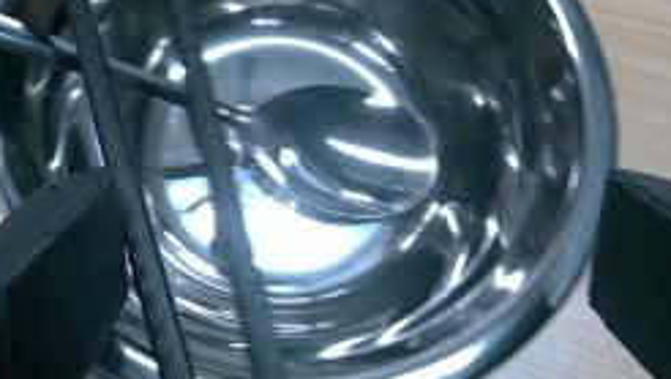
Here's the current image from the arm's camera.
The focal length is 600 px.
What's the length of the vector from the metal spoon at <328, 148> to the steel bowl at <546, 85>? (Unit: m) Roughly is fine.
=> roughly 0.05 m
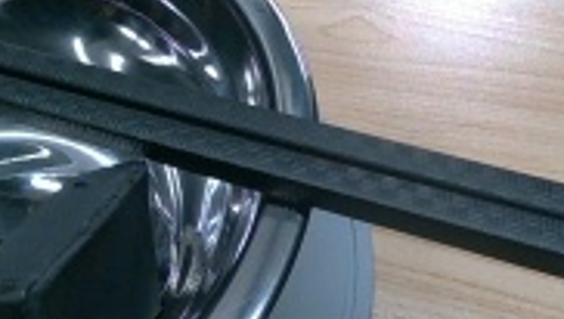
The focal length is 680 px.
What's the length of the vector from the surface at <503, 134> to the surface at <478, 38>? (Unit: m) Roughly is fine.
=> roughly 0.04 m
